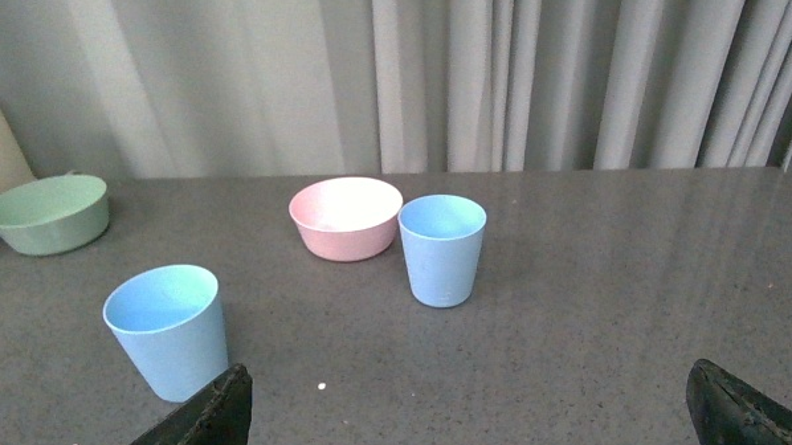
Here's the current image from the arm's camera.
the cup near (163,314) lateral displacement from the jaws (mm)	209 to the left
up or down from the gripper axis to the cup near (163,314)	down
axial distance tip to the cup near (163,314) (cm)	25.1
